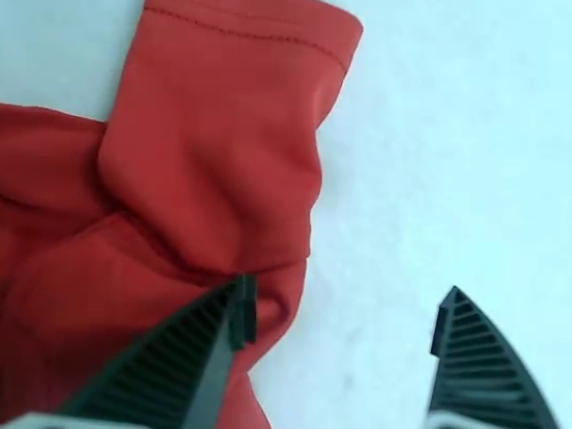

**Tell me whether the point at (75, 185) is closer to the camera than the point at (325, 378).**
yes

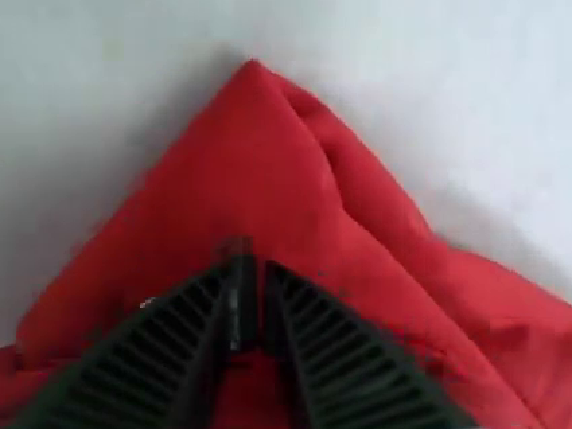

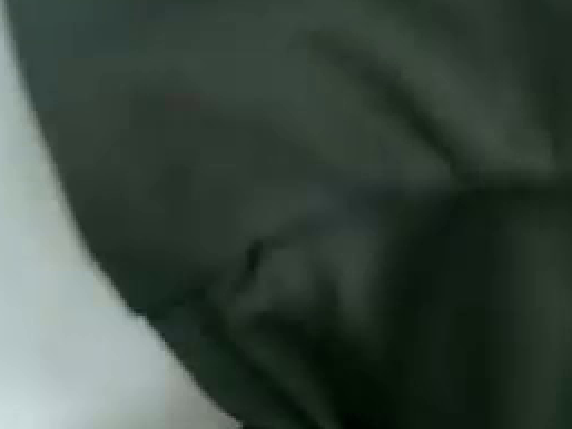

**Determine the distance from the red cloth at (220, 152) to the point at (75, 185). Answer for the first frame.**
4.9 centimeters

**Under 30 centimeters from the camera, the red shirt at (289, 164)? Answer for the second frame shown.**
yes

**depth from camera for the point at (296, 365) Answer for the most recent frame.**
13.9 centimeters

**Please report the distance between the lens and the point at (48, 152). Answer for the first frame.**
14.7 centimeters

